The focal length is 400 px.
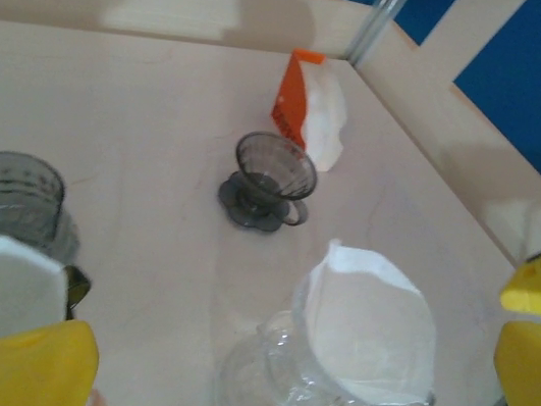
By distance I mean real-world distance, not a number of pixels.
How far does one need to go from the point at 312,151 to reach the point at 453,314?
0.31 m

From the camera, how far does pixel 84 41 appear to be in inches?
22.94

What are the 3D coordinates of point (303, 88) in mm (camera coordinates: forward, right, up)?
(561, 46, 162)

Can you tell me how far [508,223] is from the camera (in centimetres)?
74.5

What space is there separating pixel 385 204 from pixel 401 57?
1.343 feet

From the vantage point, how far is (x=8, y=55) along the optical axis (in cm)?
50.7

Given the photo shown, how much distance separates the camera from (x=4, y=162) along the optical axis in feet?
1.07

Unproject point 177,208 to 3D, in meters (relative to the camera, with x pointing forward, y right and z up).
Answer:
(0.474, -0.108, -0.006)

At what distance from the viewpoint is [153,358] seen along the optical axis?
365 millimetres

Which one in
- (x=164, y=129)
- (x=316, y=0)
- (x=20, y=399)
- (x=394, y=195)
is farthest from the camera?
(x=316, y=0)

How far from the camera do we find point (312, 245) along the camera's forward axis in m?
0.53

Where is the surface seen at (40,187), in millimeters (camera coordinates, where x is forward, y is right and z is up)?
(339, -191, 13)

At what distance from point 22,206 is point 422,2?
0.82 m

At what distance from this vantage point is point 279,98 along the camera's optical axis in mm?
629

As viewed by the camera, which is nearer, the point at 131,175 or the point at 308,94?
the point at 131,175

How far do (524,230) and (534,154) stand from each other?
0.14 meters

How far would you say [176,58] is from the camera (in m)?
0.65

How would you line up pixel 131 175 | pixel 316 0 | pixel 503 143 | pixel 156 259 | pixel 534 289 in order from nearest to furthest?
pixel 534 289, pixel 156 259, pixel 131 175, pixel 503 143, pixel 316 0

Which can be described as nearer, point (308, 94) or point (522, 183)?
point (308, 94)

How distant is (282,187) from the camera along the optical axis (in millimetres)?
514

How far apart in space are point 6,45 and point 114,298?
14.57 inches

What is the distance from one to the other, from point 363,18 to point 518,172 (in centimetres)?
47.1
